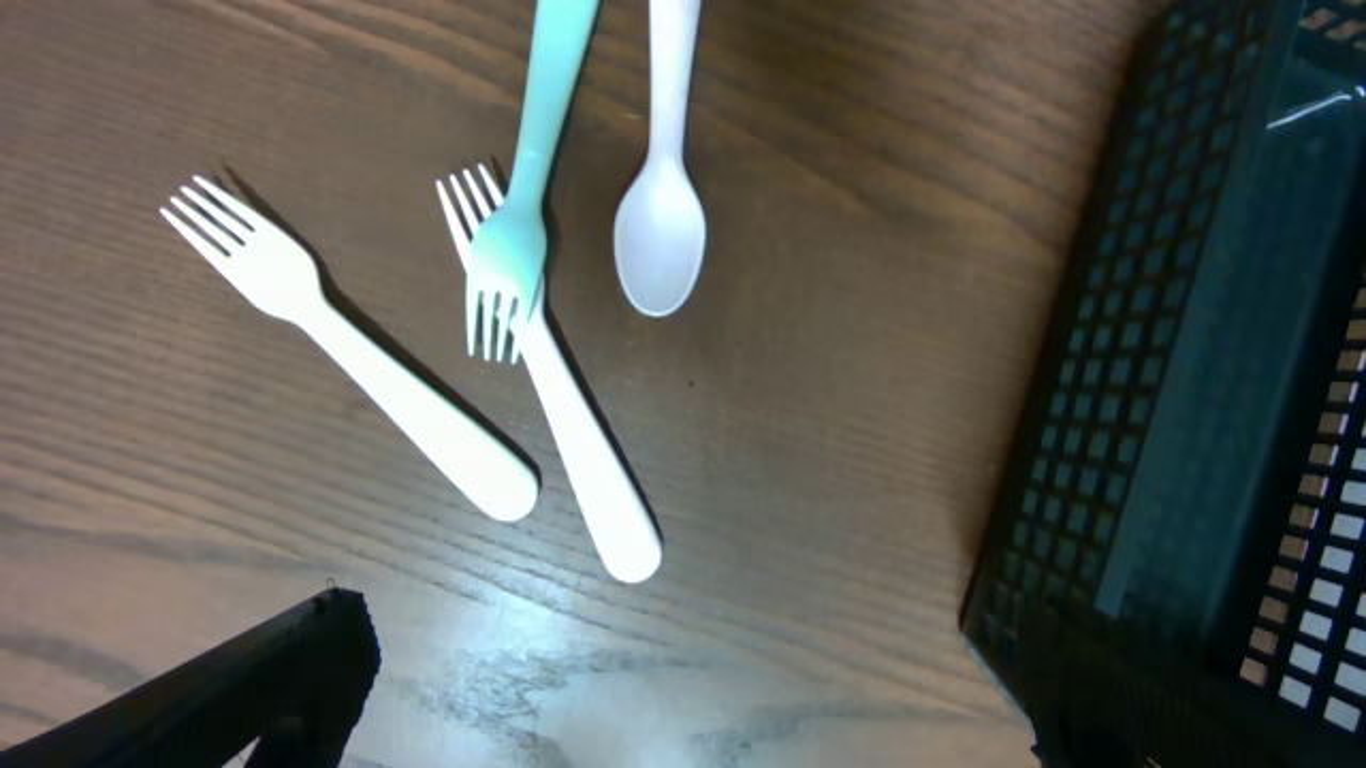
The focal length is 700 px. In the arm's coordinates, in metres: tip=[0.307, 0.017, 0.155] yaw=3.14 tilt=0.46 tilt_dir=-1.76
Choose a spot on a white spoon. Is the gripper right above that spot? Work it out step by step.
White spoon: pixel (662, 220)
Spot straight below the gripper: (642, 473)
Offset right in the image: about 0.006 m
Offset up in the image: about 0.093 m
Image right, in the arm's axes = (cos(yaw), sin(yaw)) = (cos(3.14), sin(3.14)) = (-1.000, 0.002)
Image up, in the arm's axes = (-sin(yaw), cos(yaw)) = (-0.002, -1.000)
Move = offset right * image right + offset up * image up = 0.006 * (-1.000, 0.002) + 0.093 * (-0.002, -1.000) = (-0.006, -0.093) m
Goal = tip + move = (0.307, 0.017) + (-0.006, -0.093) = (0.301, -0.076) m
Length of the move = sqrt((-0.006)^2 + (-0.093)^2) = 0.093 m
Lined up (within 0.02 m)? 0.093 >= 0.02, so no
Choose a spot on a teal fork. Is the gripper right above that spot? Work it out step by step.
Teal fork: pixel (500, 284)
Spot straight below the gripper: (642, 473)
Offset right in the image: about -0.050 m
Offset up in the image: about 0.068 m
Image right, in the arm's axes = (cos(yaw), sin(yaw)) = (cos(3.14), sin(3.14)) = (-1.000, 0.002)
Image up, in the arm's axes = (-sin(yaw), cos(yaw)) = (-0.002, -1.000)
Move = offset right * image right + offset up * image up = -0.050 * (-1.000, 0.002) + 0.068 * (-0.002, -1.000) = (0.050, -0.068) m
Goal = tip + move = (0.307, 0.017) + (0.050, -0.068) = (0.357, -0.051) m
Length of the move = sqrt(0.050^2 + (-0.068)^2) = 0.084 m
Lined up (within 0.02 m)? 0.084 >= 0.02, so no
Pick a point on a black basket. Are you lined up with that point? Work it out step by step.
Black basket: pixel (1179, 536)
Spot straight below the gripper: (642, 473)
Offset right in the image: about 0.215 m
Offset up in the image: about -0.026 m
Image right, in the arm's axes = (cos(yaw), sin(yaw)) = (cos(3.14), sin(3.14)) = (-1.000, 0.002)
Image up, in the arm's axes = (-sin(yaw), cos(yaw)) = (-0.002, -1.000)
Move = offset right * image right + offset up * image up = 0.215 * (-1.000, 0.002) + (-0.026) * (-0.002, -1.000) = (-0.215, 0.026) m
Goal = tip + move = (0.307, 0.017) + (-0.215, 0.026) = (0.092, 0.043) m
Length of the move = sqrt((-0.215)^2 + 0.026^2) = 0.217 m
Lined up (within 0.02 m)? 0.217 >= 0.02, so no
